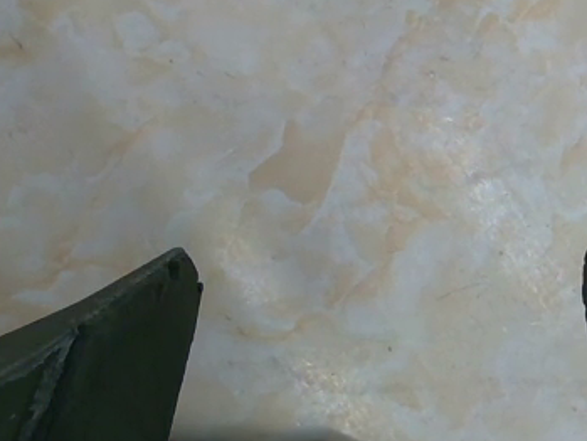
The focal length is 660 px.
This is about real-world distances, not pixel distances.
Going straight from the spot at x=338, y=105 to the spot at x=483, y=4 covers 8.2 cm.
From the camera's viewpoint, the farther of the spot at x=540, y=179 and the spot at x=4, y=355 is the spot at x=540, y=179.
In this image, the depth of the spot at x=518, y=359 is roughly 27.5 cm.
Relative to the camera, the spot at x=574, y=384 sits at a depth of 27.9 cm.
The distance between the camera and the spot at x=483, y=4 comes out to 27.7 cm.
